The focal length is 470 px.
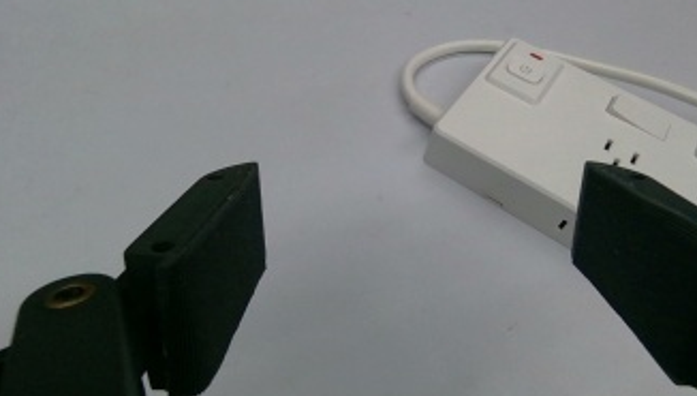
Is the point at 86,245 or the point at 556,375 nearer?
the point at 556,375

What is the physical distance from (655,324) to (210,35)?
264 millimetres

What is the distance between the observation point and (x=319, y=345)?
18.1 cm

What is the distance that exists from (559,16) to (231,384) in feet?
0.947

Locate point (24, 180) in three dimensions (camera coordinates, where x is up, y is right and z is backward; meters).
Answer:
(0.008, -0.144, -0.219)

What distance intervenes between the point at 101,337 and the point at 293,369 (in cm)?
12.3

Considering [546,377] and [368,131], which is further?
[368,131]

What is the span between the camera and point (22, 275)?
196mm

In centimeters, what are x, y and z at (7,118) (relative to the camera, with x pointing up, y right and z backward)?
(3.9, -16.5, -23.8)

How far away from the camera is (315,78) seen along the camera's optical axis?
0.847 ft

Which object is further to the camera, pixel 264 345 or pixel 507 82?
pixel 507 82

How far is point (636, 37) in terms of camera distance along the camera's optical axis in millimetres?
285

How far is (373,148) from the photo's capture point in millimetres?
232

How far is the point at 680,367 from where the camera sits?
75 millimetres

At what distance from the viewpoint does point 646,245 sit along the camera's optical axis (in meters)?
0.081

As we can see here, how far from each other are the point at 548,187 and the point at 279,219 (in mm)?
118

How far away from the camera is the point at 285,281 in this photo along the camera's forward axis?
195 mm

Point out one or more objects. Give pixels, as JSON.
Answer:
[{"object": "cord", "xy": [623, 71]}]
